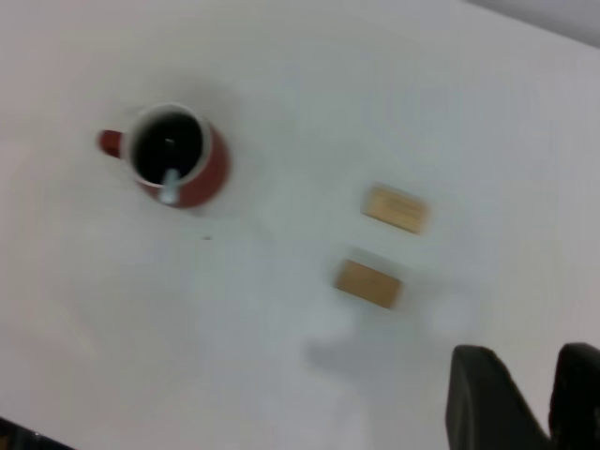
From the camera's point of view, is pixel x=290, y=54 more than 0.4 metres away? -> yep
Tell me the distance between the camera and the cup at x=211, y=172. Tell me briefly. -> Estimated at 0.561 metres.
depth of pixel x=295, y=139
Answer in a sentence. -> I'd say 0.622 metres.
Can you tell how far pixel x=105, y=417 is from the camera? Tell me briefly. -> Close to 0.581 metres.
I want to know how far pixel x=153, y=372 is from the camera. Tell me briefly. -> Estimated at 0.587 metres.
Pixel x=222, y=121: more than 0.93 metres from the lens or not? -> nope
